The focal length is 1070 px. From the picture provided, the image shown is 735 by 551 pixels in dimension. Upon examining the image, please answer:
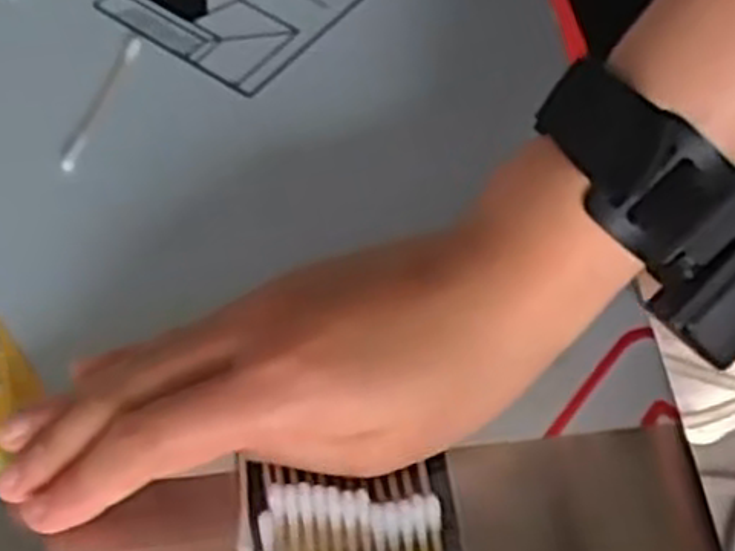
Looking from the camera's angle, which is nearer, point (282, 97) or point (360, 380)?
point (360, 380)

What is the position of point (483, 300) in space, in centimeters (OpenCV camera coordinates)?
(3.2, 0.7, 29.4)

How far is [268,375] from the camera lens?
0.283 metres

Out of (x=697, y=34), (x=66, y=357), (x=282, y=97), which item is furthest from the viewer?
(x=282, y=97)

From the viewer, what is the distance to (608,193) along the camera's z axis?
289 millimetres

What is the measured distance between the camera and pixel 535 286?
0.967 ft

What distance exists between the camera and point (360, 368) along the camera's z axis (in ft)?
0.937

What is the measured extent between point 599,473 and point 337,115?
0.587 ft

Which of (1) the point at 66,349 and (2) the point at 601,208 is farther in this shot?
(1) the point at 66,349

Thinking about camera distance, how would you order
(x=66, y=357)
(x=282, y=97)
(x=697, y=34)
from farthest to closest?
(x=282, y=97), (x=66, y=357), (x=697, y=34)

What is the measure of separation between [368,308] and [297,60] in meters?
0.168

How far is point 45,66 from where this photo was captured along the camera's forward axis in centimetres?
42.9

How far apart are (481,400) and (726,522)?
1.755ft

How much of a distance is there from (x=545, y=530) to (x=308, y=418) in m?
0.077

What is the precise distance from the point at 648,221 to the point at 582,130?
0.099 feet

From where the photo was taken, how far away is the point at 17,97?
16.52 inches

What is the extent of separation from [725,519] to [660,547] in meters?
0.504

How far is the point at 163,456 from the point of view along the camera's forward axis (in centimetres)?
28.6

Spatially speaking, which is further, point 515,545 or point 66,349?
point 66,349

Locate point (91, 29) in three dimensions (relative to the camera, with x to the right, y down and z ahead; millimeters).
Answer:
(-114, -101, 442)

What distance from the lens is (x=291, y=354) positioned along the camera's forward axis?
0.933 feet

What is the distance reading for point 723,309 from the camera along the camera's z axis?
0.316 metres

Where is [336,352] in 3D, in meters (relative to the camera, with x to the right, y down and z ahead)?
(-0.008, 0.021, 0.286)
